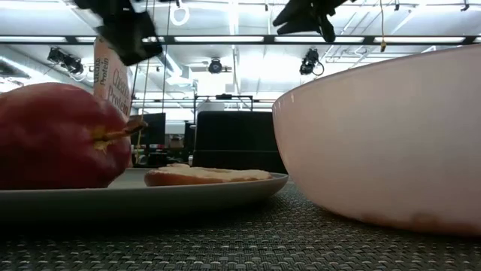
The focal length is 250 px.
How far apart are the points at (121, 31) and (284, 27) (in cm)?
32.5
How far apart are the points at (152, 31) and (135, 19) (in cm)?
2.9
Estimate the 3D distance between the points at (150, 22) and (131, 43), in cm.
6.0
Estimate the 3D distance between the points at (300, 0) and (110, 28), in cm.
32.8
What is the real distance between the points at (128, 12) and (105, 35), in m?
0.041
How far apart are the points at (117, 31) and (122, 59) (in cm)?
6.4
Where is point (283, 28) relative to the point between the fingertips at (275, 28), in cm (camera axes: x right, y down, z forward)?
1.6, 0.0, 0.3
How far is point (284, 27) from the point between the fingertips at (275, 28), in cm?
1.9
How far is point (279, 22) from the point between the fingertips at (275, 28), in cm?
2.0
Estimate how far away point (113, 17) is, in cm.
26.6
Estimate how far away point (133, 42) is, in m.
0.230
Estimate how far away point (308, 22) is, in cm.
45.9
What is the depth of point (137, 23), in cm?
25.1
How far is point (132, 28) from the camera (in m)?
0.245
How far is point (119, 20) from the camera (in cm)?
26.0
